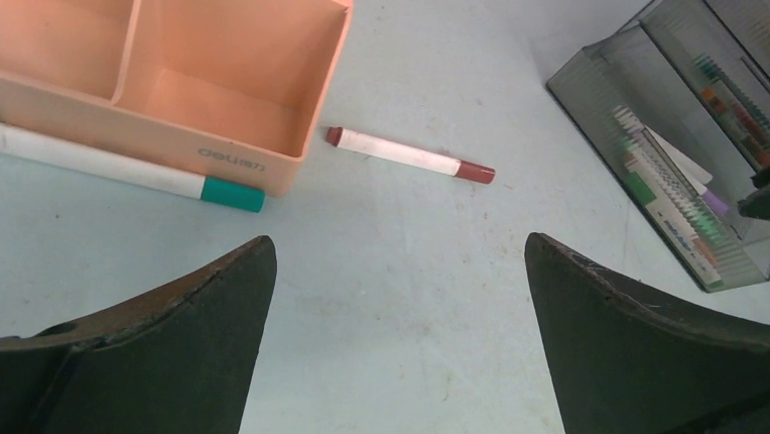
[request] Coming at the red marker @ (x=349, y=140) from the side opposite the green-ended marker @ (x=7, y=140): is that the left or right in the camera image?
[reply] right
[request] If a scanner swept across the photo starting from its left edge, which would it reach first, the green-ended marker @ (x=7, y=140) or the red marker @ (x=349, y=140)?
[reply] the green-ended marker
